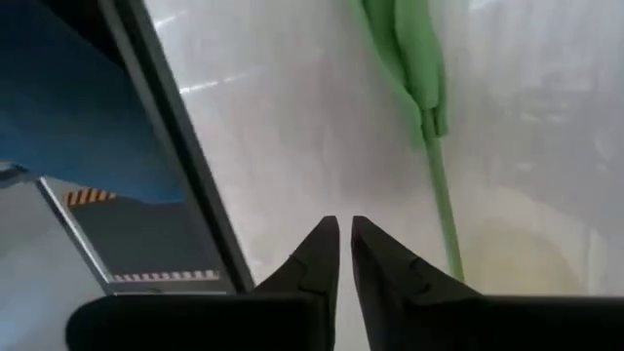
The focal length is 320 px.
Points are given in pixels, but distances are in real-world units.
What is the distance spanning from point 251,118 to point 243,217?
1.77 inches

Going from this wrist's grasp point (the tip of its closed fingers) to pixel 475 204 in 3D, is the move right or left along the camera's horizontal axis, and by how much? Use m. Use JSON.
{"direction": "right", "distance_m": 0.041}

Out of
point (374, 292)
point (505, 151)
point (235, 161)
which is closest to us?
point (374, 292)

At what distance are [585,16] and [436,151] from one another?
0.160 ft

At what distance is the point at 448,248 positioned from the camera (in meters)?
0.110

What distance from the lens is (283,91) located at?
0.102 meters

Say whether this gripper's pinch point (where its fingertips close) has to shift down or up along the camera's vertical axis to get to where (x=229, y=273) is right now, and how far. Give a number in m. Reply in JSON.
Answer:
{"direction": "down", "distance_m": 0.028}

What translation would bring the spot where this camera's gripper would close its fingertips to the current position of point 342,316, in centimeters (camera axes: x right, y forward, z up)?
(0.1, 3.6, -4.7)

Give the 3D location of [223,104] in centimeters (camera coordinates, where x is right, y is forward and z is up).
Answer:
(-3.3, 11.2, 2.6)

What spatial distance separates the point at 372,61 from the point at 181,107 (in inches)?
2.86

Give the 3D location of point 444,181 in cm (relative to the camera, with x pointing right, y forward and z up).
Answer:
(4.0, 9.9, -0.2)

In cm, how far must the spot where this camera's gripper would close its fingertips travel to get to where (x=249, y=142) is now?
4.7

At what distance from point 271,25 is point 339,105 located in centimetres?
3.2

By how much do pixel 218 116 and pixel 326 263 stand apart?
0.072 m

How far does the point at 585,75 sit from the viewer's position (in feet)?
0.278

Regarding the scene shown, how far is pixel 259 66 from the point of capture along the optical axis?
0.334ft

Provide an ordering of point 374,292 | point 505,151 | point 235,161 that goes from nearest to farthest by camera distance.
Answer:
point 374,292
point 505,151
point 235,161

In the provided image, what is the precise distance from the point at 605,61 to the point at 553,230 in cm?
5.1

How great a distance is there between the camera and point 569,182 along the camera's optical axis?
0.313 ft

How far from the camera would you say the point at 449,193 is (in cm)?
10.1

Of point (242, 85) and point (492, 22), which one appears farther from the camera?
point (242, 85)

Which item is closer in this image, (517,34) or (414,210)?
(517,34)

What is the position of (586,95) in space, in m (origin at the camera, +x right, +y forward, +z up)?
(0.075, 0.087, 0.023)

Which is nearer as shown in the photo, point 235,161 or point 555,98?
point 555,98

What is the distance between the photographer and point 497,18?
8.3cm

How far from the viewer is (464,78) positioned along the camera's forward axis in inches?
3.44

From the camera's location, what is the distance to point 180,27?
0.104m
